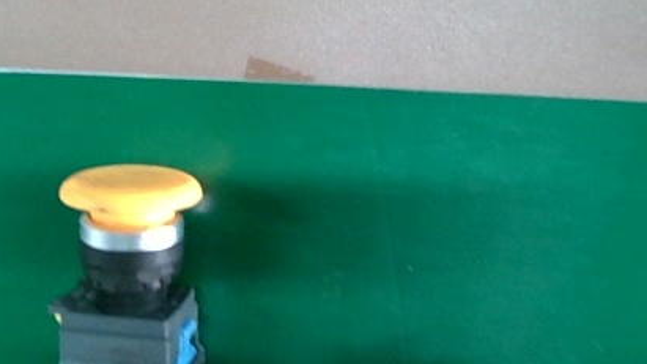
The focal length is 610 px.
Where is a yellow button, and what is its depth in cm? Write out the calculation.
Position in the image: (125, 197)
Endpoints: (60, 197), (202, 197)
Size in pixels = 202 - 60 = 142 px
Real size ≈ 3.9 cm
Depth = focal length · real size / size in pixels = 610 · 3.9 / 142 = 16.8 cm
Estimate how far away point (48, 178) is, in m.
0.191
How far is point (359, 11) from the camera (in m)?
0.252
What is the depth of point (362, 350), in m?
0.190
